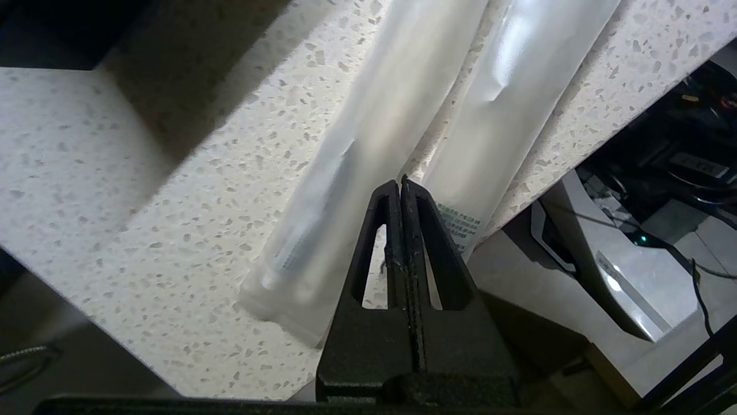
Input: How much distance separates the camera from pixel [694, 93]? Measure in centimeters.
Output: 71.0 cm
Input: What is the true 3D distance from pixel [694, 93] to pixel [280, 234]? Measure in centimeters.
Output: 89.1 cm
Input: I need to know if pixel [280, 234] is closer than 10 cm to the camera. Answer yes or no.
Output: no
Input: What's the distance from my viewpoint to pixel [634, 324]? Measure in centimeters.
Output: 81.0 cm
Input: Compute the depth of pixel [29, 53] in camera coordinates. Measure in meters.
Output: 0.110 m
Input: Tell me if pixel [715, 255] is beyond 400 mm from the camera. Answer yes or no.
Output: yes
